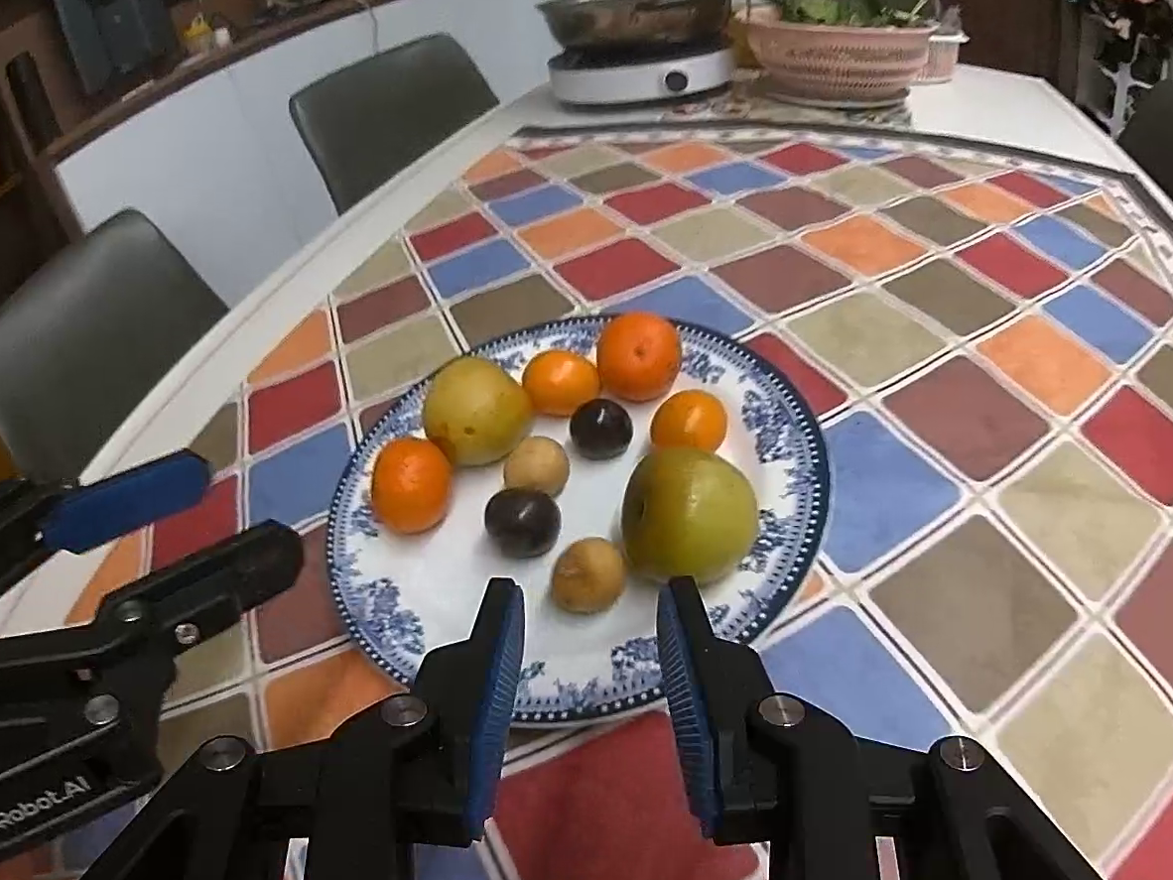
In a horizontally mirrored copy of this shot, the round brown fruit seen at <588, 573> sits on which side of the tangerine seen at <412, 480>, right or left?
Answer: left
If the round brown fruit seen at <588, 573> started tipping sideways toward the tangerine seen at <412, 480>, which side of the round brown fruit seen at <588, 573>, left or right as the camera sees it, would need a brace?
Answer: left
Suppose the plate seen at <407, 596> gets flicked horizontally so it crosses the whole picture before leaving. Does it go left or right?
Answer: right
Taking min over x of the image's centre point and the plate seen at <407, 596>, which would be picked, the object or the centre?
Answer: the object
